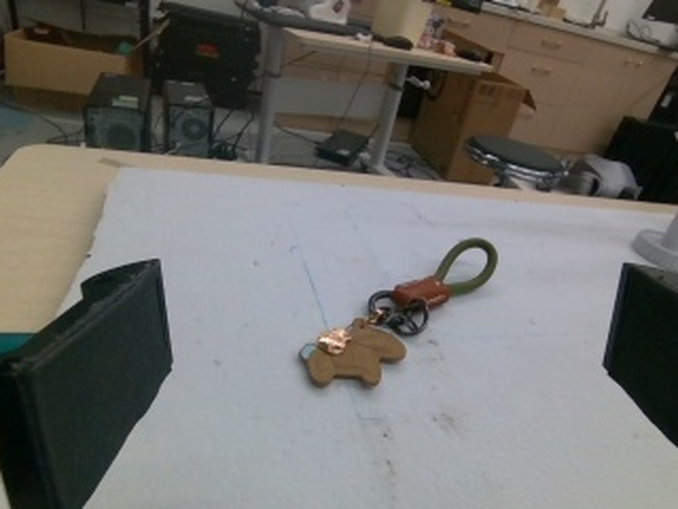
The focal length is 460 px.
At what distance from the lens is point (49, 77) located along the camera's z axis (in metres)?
2.078

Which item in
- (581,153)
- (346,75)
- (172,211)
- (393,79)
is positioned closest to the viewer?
(172,211)

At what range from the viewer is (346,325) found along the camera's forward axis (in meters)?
0.267

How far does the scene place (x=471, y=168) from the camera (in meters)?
2.466

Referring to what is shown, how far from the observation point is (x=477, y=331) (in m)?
0.287

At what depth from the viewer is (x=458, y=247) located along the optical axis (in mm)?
332

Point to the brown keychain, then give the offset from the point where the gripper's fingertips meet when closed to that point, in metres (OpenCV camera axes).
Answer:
(390, 327), offset (0.020, 0.035, 0.157)

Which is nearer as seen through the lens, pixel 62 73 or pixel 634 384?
pixel 634 384

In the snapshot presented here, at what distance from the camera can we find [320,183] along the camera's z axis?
43.1 cm

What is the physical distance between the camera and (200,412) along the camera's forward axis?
0.650 feet

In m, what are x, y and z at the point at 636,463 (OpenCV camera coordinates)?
(0.145, 0.102, 0.222)

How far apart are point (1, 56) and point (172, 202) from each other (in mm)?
2784

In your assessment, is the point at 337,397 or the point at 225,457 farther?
the point at 337,397

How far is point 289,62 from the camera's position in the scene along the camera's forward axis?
2.089 m

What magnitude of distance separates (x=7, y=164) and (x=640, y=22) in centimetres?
336.5

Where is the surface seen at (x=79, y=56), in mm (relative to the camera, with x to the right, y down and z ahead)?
(-1156, -883, 2039)

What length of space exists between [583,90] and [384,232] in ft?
9.381

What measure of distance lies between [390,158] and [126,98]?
1417 mm
